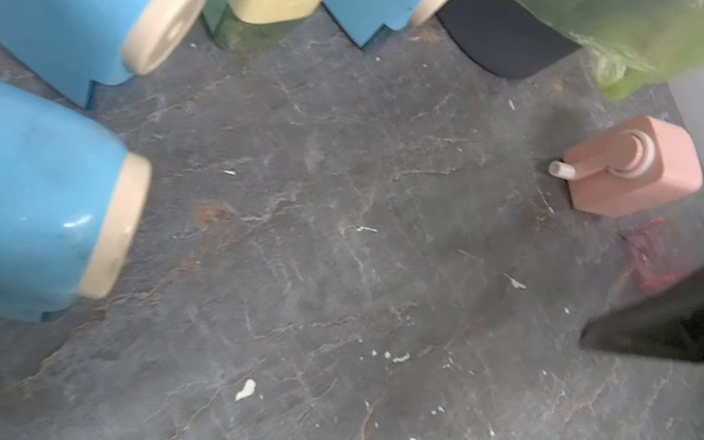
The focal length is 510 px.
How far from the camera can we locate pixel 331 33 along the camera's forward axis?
1.122ft

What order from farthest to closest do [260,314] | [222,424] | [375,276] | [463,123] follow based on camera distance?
[463,123], [375,276], [260,314], [222,424]

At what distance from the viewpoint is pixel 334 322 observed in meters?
0.282

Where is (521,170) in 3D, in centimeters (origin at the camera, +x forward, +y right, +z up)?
(42.2, 13.7, 3.8)

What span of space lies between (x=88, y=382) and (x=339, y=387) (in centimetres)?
12.4

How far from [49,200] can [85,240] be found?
1.5 centimetres

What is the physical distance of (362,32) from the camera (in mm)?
339

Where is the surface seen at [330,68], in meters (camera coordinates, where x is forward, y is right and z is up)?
(0.333, -0.015, 0.094)

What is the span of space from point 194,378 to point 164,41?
0.458ft

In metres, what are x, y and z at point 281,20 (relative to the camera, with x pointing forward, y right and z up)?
(0.273, -0.039, 0.102)

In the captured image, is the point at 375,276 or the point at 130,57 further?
the point at 375,276

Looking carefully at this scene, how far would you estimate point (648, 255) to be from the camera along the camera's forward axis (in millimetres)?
501

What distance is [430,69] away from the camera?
39.2 cm

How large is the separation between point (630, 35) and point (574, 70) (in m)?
0.222

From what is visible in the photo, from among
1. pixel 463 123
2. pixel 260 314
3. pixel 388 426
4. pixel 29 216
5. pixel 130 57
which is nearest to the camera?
pixel 29 216

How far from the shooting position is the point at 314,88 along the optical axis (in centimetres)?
32.0

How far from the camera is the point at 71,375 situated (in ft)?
0.666

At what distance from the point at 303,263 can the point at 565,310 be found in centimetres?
23.0

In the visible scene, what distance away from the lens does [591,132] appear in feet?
1.670

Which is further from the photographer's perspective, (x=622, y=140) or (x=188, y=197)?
(x=622, y=140)

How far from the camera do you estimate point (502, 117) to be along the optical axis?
0.428m

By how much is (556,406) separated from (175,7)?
0.338 metres
